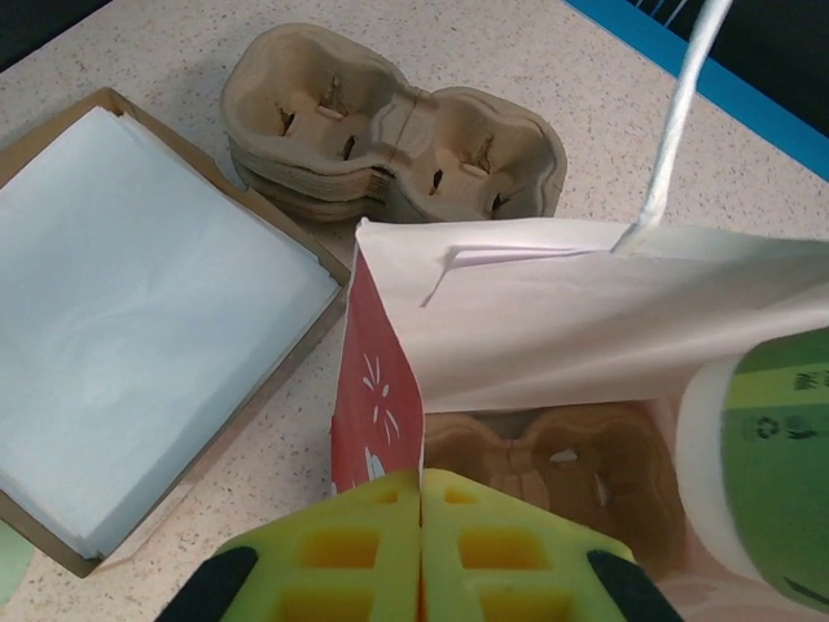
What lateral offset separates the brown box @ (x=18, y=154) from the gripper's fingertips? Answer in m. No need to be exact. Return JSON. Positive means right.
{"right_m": -0.26}
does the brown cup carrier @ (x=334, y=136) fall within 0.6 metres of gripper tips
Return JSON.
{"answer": true}
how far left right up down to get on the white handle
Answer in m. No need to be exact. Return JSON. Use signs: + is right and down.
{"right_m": 0.05, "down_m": -0.07}
